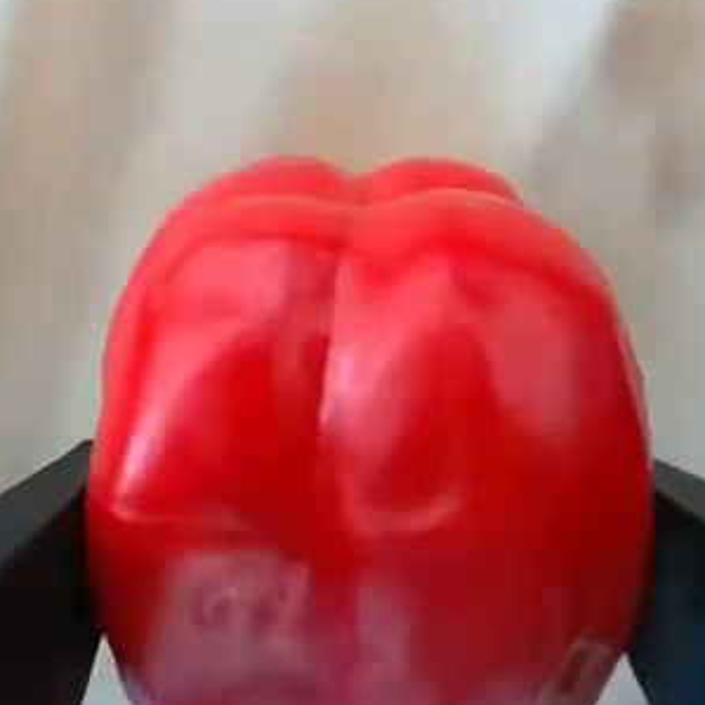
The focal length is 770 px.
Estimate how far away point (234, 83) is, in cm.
12.9
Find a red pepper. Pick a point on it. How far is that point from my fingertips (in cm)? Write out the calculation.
Where the fingertips would meet: at (355, 473), depth ~ 11.0 cm
Red pepper: at (369, 475), depth ~ 7.0 cm
Ahead = object depth - fingertip depth = 7.0 - 11.0 = -4.0 cm
Right of the fingertips ~ -0.2 cm
Down from the fingertips ~ -0.7 cm
Total distance = sqrt(ahead**2 + right**2 + down**2) = sqrt((-4.0)**2 + (-0.2)**2 + (-0.7)**2) = 4.1 cm
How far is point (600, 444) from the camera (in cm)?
7.5
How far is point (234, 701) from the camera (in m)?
0.08
